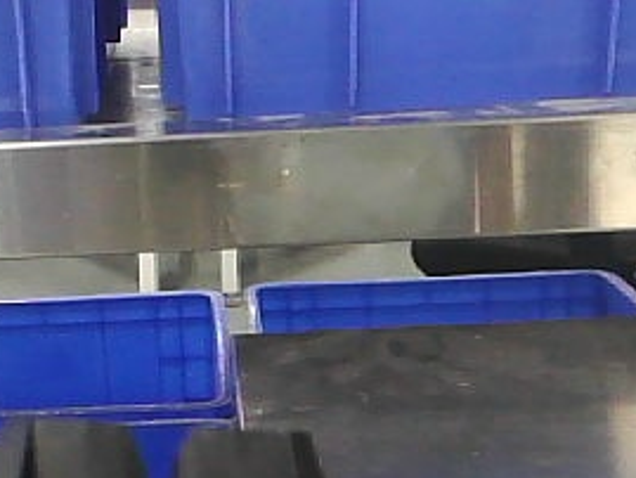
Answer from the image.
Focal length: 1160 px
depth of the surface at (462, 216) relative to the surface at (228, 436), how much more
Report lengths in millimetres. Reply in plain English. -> It's 486mm farther away.
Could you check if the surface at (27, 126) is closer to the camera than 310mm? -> No.
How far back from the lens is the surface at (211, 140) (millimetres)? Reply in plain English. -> Somewhere near 573mm.
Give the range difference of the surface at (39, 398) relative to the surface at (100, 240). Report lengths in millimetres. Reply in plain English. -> 747mm more distance.
